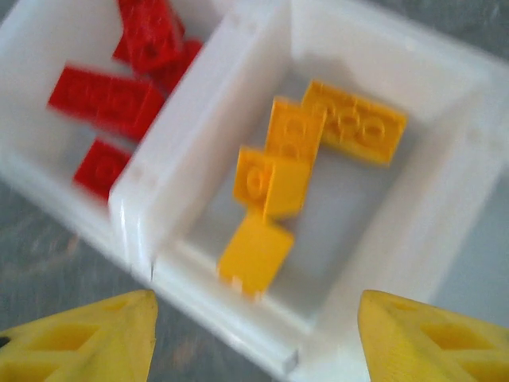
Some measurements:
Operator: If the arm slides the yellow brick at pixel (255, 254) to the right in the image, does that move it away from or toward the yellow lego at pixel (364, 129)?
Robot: Toward
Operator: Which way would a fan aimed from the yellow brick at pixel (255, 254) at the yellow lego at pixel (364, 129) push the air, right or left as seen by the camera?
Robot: Right
